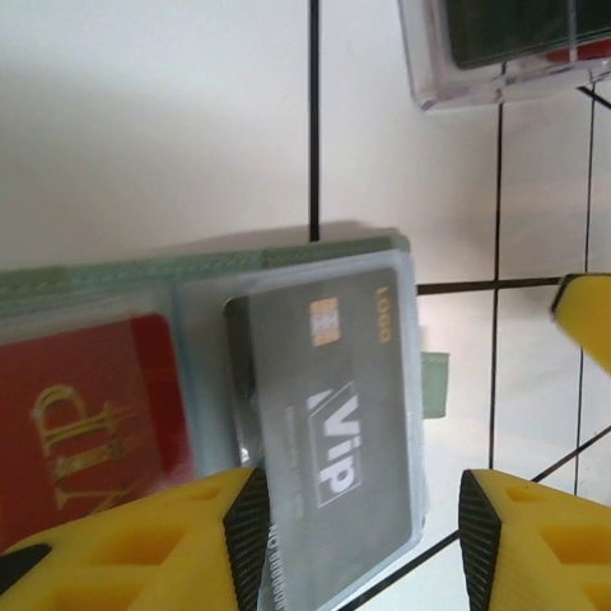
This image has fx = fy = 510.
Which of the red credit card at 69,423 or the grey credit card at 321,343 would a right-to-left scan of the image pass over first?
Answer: the grey credit card
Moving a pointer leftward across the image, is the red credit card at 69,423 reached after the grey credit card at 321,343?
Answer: yes
